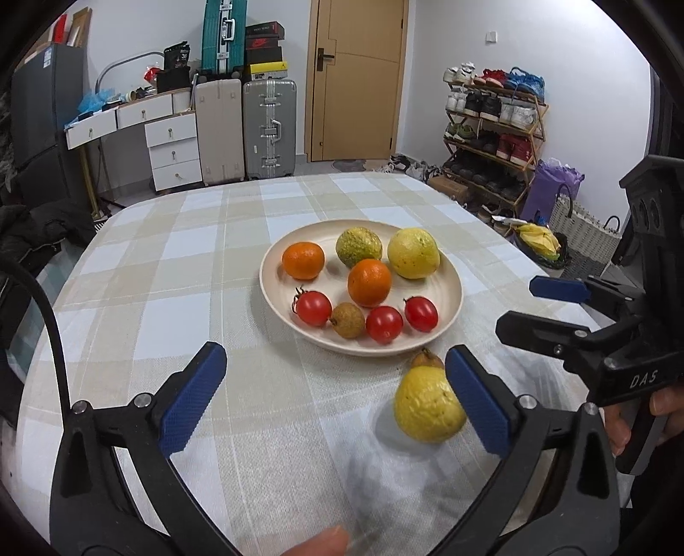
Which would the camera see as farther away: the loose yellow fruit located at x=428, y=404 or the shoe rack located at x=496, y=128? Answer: The shoe rack.
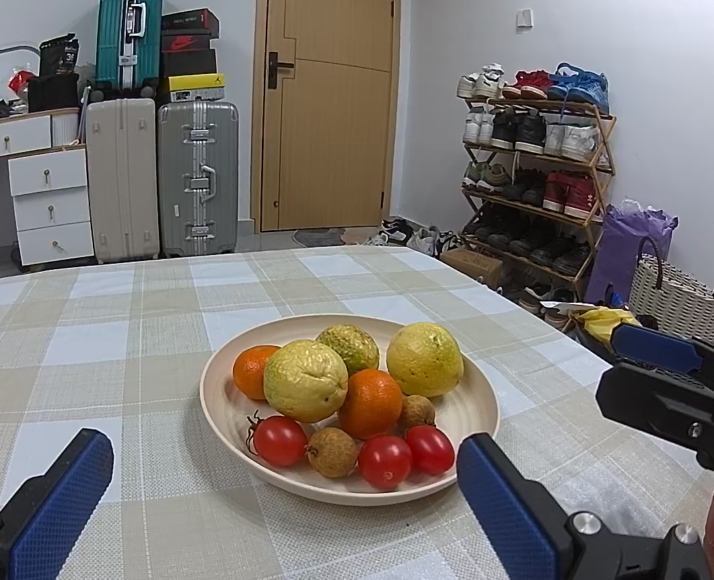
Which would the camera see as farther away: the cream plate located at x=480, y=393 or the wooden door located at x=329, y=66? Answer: The wooden door.
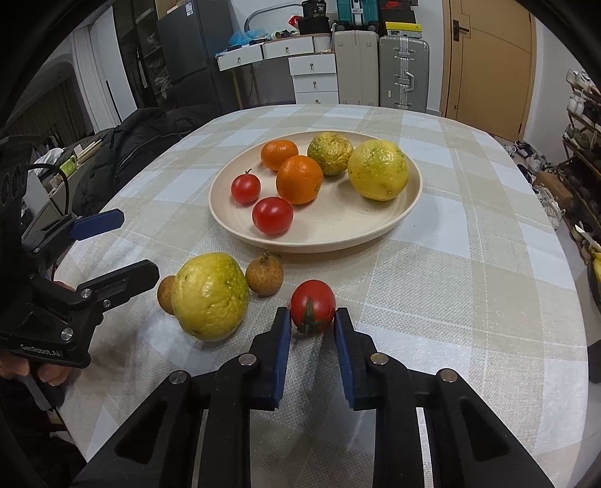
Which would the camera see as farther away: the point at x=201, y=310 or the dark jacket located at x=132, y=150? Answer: The dark jacket located at x=132, y=150.
